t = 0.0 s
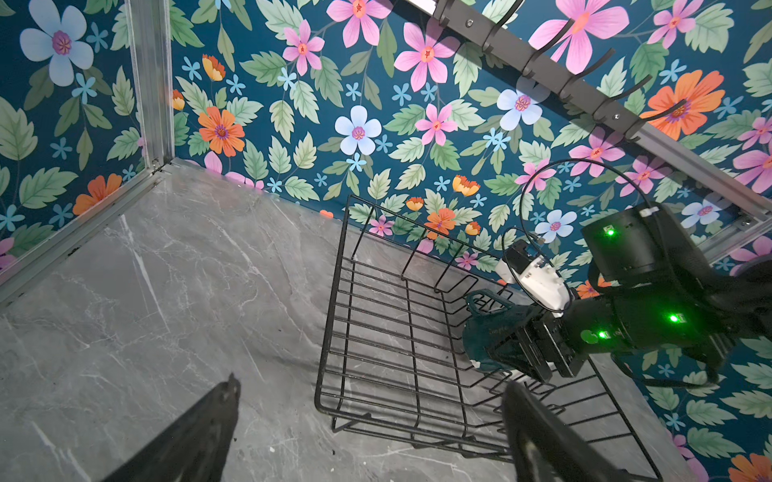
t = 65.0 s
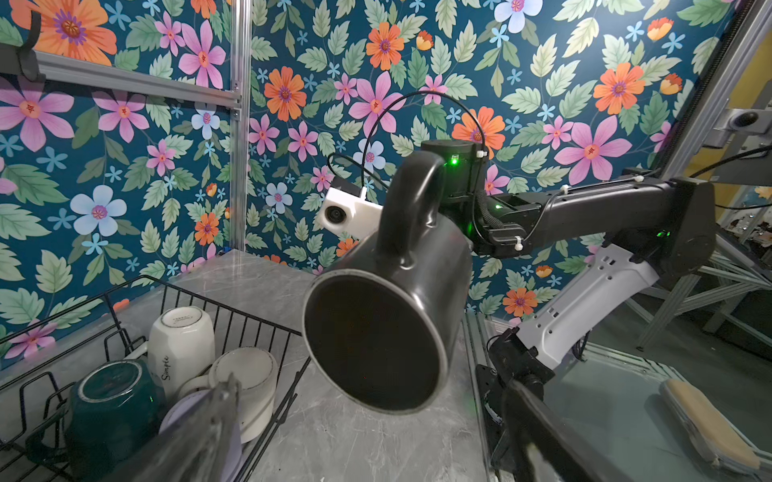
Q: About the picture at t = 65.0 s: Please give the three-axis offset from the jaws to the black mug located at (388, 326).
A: 0.9 centimetres right, then 0.3 centimetres up, then 3.1 centimetres forward
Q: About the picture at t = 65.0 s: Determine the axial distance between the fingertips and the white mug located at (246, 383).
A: ~16.6 centimetres
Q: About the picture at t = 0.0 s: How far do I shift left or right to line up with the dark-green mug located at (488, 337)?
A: 17.2 centimetres right
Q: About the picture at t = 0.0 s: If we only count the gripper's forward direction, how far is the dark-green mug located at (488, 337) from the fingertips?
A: ~22.3 centimetres
